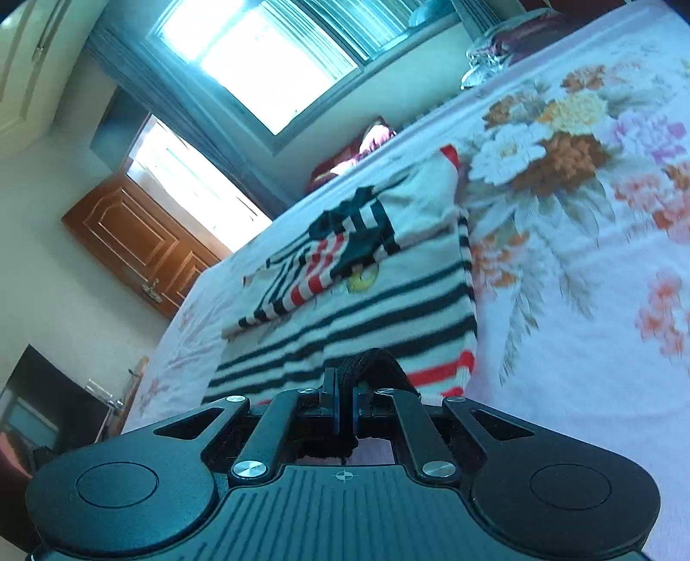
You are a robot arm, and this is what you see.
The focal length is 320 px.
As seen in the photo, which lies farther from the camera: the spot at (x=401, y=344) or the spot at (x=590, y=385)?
the spot at (x=401, y=344)
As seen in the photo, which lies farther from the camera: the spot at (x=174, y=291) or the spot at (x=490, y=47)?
the spot at (x=174, y=291)
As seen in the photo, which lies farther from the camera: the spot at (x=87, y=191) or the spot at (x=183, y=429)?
the spot at (x=87, y=191)
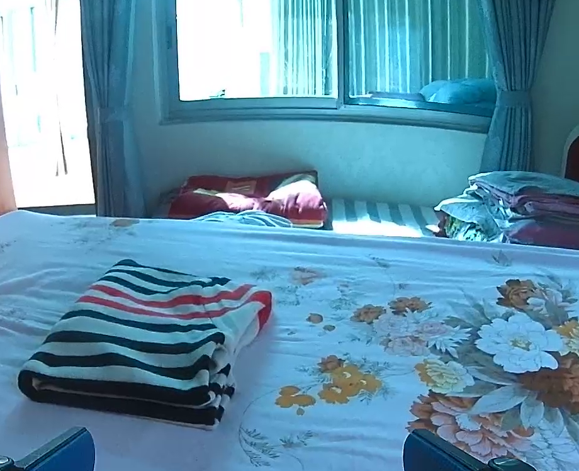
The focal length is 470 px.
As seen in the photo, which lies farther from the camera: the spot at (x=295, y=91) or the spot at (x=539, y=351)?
the spot at (x=295, y=91)
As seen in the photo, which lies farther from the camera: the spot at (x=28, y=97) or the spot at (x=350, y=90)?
the spot at (x=28, y=97)
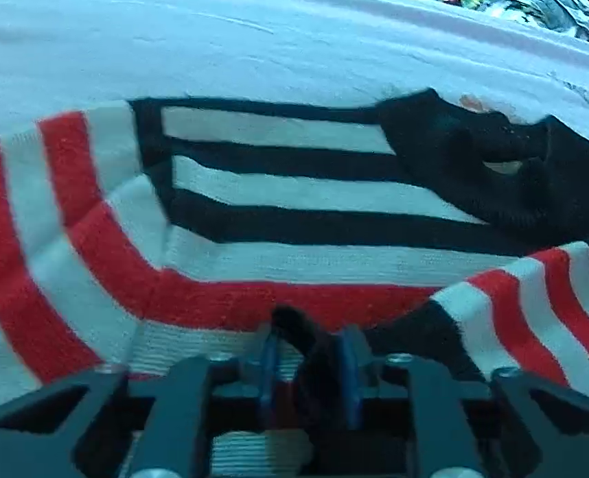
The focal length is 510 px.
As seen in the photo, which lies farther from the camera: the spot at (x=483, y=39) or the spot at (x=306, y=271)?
the spot at (x=483, y=39)
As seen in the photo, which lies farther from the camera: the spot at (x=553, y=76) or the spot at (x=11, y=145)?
the spot at (x=553, y=76)
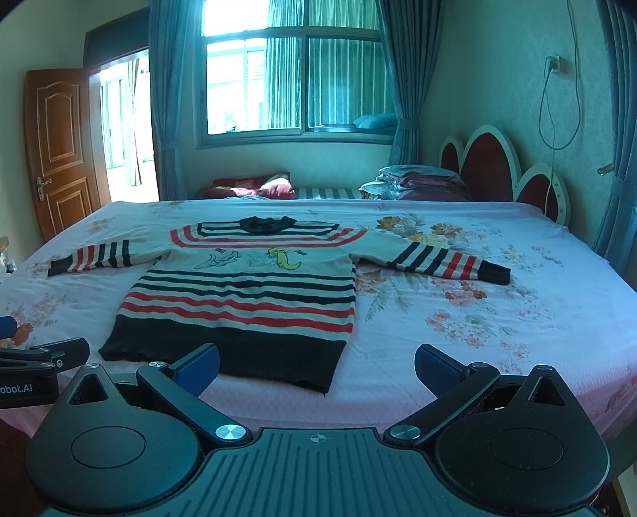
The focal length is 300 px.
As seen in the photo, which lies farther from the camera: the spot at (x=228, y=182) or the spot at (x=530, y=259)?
the spot at (x=228, y=182)
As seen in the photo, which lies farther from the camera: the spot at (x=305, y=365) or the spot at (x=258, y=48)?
the spot at (x=258, y=48)
